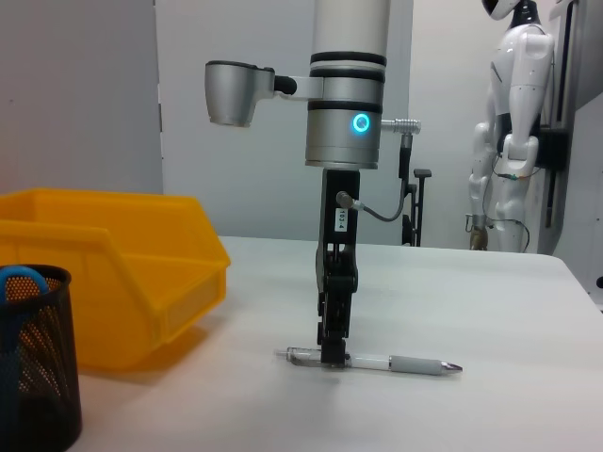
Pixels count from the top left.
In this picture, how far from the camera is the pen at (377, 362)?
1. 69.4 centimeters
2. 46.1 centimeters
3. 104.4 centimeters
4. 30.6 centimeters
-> 2
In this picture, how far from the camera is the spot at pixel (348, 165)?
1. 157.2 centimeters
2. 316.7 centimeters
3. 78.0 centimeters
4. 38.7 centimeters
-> 4
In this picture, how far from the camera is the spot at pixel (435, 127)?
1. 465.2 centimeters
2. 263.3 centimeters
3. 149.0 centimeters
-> 2
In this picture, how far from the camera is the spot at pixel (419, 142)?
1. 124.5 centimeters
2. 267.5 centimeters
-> 2
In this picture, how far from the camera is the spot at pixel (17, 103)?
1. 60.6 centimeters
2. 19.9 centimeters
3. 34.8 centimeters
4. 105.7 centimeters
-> 1
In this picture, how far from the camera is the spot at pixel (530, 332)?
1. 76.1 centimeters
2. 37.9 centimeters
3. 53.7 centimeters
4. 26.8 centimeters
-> 3
